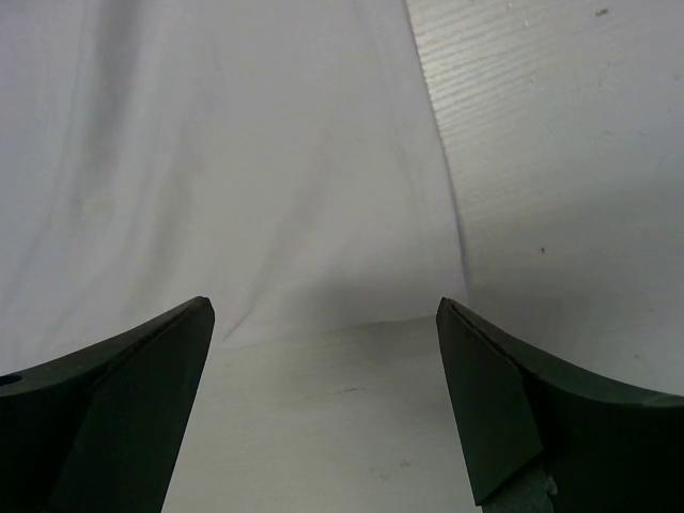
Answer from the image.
1. How far left/right must the TCP travel to sit in line with the white cloth near (238,152)? Measure in centimetres. Use signs: + is right.
-4.8
2. Along the line the hand is pointing, how far ahead of the fingertips does the white cloth near (238,152) lie? Measure in centimetres.
10.0
